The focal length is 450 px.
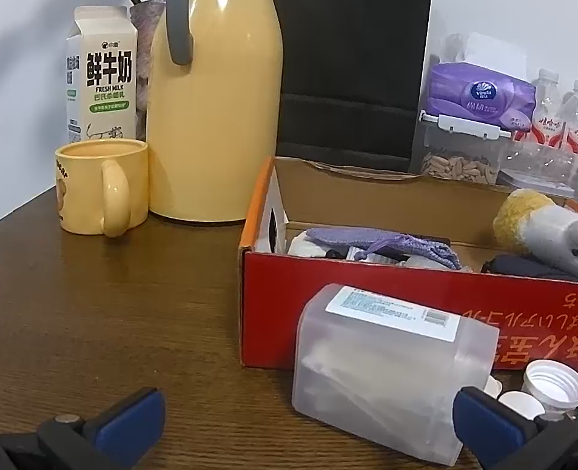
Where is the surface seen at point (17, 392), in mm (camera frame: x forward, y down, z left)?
(203, 81, 149)

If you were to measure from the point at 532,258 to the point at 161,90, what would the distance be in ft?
1.23

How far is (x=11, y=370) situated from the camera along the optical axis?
0.22m

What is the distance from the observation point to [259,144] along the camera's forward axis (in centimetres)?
44.9

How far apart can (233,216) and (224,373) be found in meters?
0.23

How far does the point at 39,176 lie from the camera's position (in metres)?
0.71

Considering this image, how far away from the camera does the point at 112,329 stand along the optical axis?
26.9 cm

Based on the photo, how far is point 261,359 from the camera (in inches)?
9.53

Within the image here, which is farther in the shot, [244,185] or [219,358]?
[244,185]

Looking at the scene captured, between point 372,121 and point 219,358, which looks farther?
point 372,121

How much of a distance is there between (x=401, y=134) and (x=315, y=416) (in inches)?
16.72

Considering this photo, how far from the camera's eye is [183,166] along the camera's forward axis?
1.401 feet

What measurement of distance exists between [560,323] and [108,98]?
504 millimetres

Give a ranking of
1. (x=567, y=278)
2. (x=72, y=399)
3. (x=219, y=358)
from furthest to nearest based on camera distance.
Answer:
(x=567, y=278)
(x=219, y=358)
(x=72, y=399)

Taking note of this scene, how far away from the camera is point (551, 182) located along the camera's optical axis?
0.56m

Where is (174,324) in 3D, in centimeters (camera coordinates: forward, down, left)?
(28.2, 5.6, 7.4)

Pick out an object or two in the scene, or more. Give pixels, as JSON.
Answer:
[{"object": "toppled clear plastic container", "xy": [386, 372]}]

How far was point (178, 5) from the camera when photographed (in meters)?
0.34
